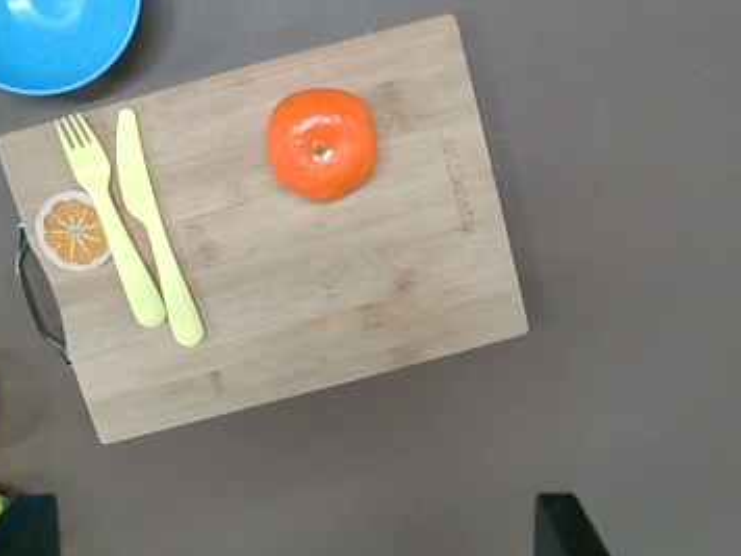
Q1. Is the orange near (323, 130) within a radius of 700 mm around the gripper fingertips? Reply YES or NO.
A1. YES

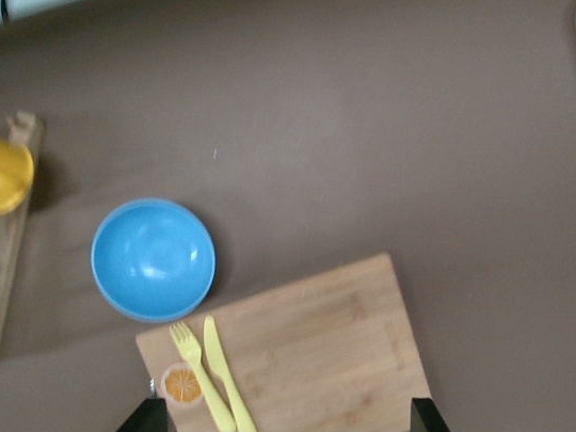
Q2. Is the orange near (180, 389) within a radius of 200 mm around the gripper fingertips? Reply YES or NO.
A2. NO

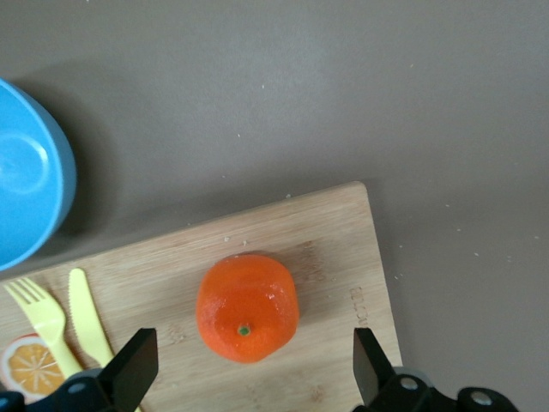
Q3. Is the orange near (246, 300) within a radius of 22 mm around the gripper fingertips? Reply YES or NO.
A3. NO

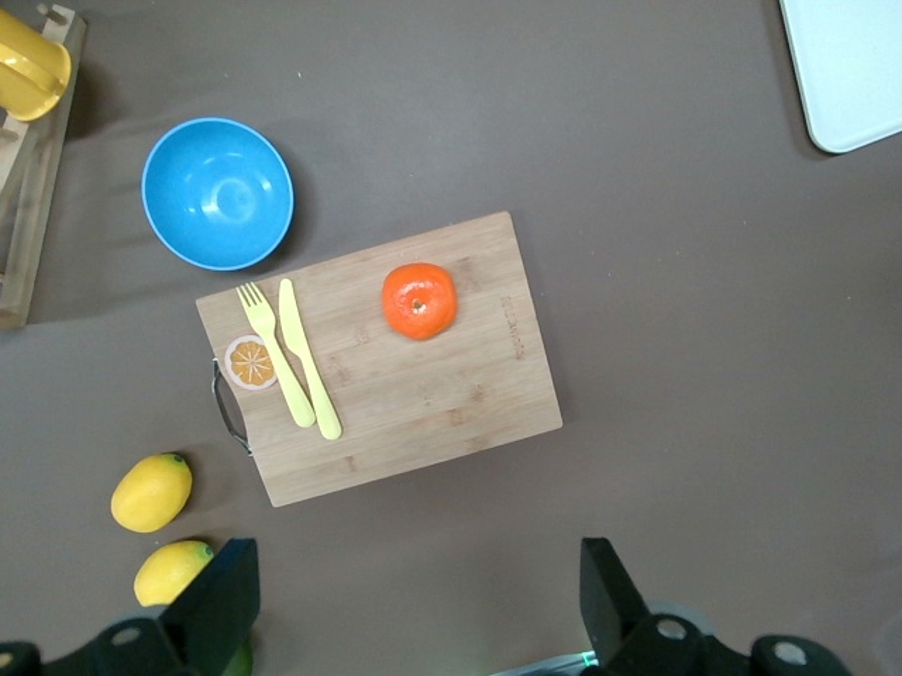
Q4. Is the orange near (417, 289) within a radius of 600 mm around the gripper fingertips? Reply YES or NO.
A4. YES

